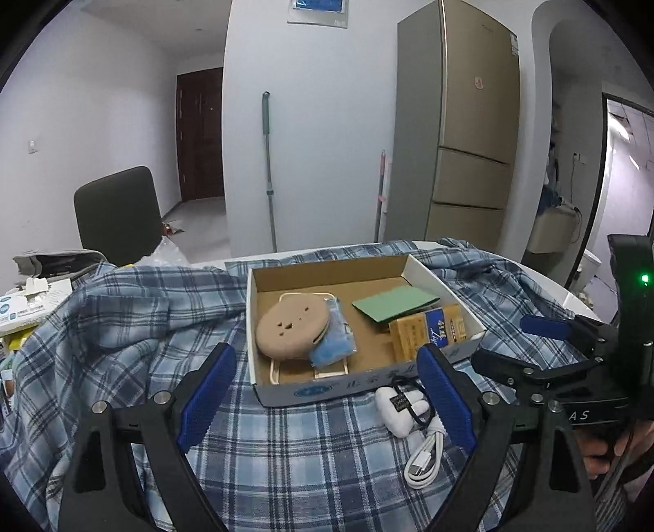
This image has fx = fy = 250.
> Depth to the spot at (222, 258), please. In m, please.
Somewhere near 2.03 metres.
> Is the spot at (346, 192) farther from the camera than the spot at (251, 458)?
Yes.
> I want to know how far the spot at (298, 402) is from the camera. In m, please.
About 0.20 metres.
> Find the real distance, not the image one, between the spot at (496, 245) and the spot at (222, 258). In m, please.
It comes to 2.04 metres.
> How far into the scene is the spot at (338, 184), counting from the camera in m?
It's about 1.35 metres away.
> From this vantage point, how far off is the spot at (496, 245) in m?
Somewhere near 1.20 metres.
